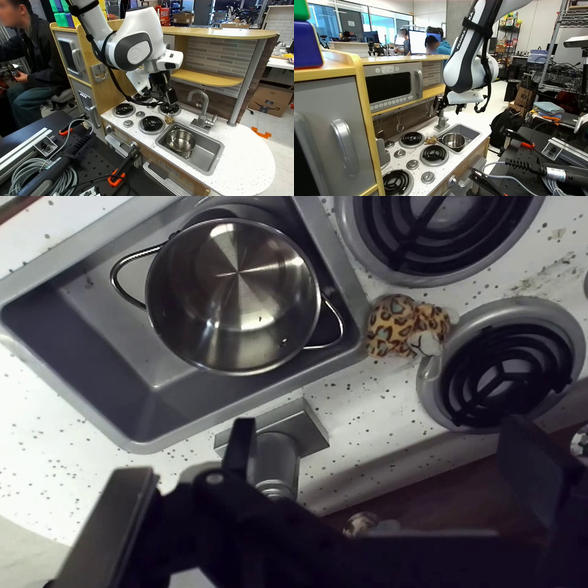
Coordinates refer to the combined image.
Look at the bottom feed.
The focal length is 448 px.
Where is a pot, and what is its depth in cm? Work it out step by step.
Location: (233, 296)
Endpoints: (147, 275), (319, 317)
Size in the image = √((319 - 147)² + (317 - 275)²) = 177 px
Actual size ≈ 12.8 cm
Depth = focal length · actual size / size in the image = 448 · 12.8 / 177 = 32.4 cm
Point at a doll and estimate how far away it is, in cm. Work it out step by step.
Location: (398, 325)
Endpoints: (367, 323), (449, 334)
Size in the image = √((449 - 367)² + (334 - 323)²) = 83 px
Actual size ≈ 6.2 cm
Depth = focal length · actual size / size in the image = 448 · 6.2 / 83 = 33.5 cm
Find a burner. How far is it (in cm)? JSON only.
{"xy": [502, 372], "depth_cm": 36.6}
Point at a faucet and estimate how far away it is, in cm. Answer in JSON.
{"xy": [277, 467], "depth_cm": 37.5}
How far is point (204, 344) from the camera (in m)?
0.36
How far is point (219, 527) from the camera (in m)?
0.10
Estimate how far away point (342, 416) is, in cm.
40.7
